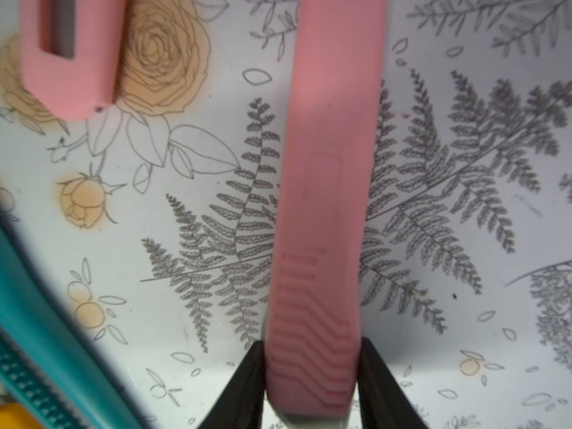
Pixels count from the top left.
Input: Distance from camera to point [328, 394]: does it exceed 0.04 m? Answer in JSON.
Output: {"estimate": true}
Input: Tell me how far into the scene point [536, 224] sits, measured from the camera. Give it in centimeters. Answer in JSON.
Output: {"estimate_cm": 7.7}
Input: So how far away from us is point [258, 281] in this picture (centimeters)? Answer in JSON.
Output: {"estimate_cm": 9.4}
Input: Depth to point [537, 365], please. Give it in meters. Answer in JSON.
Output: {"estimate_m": 0.086}
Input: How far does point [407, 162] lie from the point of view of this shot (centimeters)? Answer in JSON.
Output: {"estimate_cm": 7.9}
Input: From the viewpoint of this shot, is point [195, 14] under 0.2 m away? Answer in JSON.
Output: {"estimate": true}
